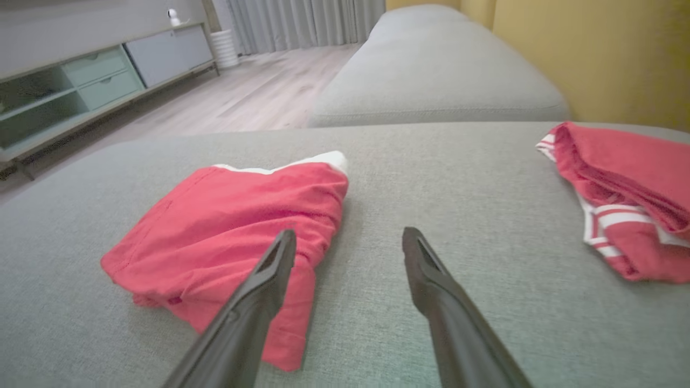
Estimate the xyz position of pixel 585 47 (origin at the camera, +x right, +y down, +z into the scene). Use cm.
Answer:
(47.8, -33.5, 50.1)

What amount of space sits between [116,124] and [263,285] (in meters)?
2.631

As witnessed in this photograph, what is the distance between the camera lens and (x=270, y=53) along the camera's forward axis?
11.293ft

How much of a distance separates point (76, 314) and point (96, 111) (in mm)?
2161

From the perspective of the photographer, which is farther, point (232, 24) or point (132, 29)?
point (232, 24)

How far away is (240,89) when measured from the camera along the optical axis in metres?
2.215

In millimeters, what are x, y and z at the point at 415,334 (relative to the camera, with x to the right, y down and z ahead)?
(42, 71, 158)

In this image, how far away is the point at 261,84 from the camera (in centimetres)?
224.2

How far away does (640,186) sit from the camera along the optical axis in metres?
0.176

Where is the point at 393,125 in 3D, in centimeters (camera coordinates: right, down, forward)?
(7.1, -13.3, 39.1)

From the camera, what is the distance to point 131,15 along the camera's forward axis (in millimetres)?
2070

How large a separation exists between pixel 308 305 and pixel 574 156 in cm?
26.7

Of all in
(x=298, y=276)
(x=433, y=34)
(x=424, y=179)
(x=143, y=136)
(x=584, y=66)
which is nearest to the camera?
(x=298, y=276)

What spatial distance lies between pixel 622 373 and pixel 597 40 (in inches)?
24.58

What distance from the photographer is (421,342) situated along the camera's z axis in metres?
0.155

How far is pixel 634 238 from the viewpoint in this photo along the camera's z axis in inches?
6.43

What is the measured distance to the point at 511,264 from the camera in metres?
0.182

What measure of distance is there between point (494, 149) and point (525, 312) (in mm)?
201

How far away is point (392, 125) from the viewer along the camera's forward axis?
1.284 ft

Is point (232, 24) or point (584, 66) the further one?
point (232, 24)

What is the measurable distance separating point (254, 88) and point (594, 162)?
2384 millimetres

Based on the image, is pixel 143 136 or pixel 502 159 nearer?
pixel 502 159

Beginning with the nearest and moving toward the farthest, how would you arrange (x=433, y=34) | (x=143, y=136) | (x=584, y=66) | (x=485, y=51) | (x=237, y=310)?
(x=237, y=310) < (x=584, y=66) < (x=485, y=51) < (x=433, y=34) < (x=143, y=136)
